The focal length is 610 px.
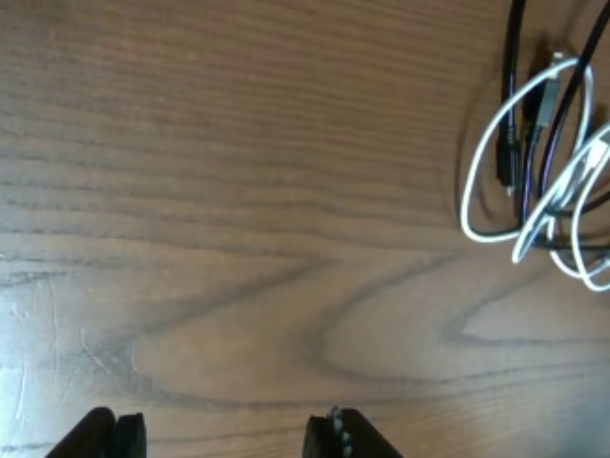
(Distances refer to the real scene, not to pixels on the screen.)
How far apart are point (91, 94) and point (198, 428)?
153 mm

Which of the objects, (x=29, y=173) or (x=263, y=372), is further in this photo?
(x=263, y=372)

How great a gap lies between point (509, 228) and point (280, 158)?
15.6 cm

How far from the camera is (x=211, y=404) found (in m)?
0.26

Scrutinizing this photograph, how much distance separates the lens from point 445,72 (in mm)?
270

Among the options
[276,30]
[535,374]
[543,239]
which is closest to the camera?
[276,30]

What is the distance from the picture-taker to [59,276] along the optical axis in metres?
0.20

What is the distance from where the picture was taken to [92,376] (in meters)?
0.22

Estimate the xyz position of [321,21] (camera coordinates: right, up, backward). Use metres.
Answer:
(0.005, 0.076, -0.225)

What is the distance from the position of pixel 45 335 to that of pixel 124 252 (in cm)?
4.0

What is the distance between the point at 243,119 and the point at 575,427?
383 millimetres

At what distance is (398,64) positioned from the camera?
0.25 m

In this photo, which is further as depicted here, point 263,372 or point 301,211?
point 263,372

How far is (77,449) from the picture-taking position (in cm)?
7.5

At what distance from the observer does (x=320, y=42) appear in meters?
0.23

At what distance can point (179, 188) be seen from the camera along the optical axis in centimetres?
21.6

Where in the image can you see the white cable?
[466, 213]

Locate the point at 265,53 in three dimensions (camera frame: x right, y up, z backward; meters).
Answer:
(-0.015, 0.062, -0.217)
